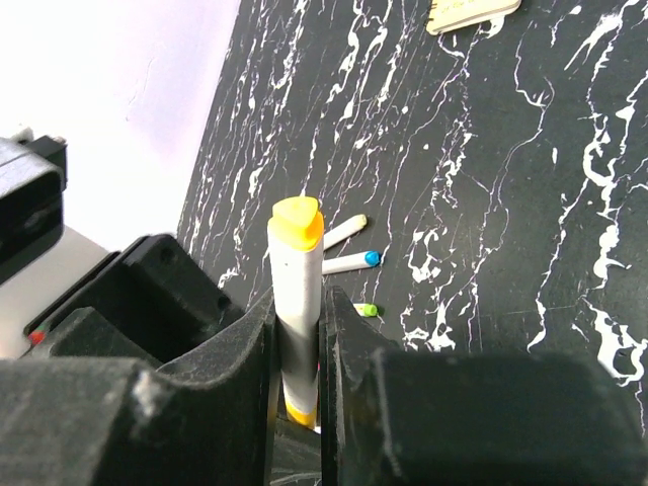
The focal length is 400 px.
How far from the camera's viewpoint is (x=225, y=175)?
62.2cm

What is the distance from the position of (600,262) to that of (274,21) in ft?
1.843

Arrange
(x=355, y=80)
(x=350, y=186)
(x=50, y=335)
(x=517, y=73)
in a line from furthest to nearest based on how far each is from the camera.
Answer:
(x=355, y=80), (x=350, y=186), (x=517, y=73), (x=50, y=335)

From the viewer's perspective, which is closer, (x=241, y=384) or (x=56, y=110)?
(x=241, y=384)

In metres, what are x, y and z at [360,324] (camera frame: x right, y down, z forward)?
(0.009, 0.019, 0.100)

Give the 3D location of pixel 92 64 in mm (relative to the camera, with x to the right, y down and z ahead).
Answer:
(-377, -297, 640)

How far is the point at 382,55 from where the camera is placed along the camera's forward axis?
386 millimetres

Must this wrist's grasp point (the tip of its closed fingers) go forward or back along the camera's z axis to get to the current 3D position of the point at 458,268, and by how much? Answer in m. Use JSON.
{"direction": "forward", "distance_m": 0.128}

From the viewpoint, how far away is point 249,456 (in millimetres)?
69

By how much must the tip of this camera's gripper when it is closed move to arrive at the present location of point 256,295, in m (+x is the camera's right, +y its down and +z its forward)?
(-0.074, 0.041, 0.329)

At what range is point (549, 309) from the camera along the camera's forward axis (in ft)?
0.744

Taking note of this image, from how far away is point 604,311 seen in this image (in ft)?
0.676

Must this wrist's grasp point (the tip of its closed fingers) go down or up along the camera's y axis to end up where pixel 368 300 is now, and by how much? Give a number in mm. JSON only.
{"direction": "down", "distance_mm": 28}

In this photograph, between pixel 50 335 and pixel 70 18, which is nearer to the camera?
pixel 50 335

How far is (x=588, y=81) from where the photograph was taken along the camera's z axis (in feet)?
0.769

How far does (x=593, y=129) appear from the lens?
0.744 feet

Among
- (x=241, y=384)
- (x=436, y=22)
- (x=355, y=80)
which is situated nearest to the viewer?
(x=241, y=384)

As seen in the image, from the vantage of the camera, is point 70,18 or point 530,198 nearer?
point 530,198

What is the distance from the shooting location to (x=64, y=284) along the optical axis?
0.159 meters

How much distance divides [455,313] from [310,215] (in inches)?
8.24

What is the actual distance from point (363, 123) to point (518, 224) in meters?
0.193

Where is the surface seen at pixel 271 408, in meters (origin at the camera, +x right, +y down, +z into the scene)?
(-0.012, 0.037, 0.091)

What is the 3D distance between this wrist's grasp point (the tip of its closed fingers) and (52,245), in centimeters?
10.3

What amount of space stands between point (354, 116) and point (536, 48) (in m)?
0.176

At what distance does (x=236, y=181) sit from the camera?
1.928ft

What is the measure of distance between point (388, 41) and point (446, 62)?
8.7 centimetres

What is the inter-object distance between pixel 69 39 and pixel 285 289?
0.726m
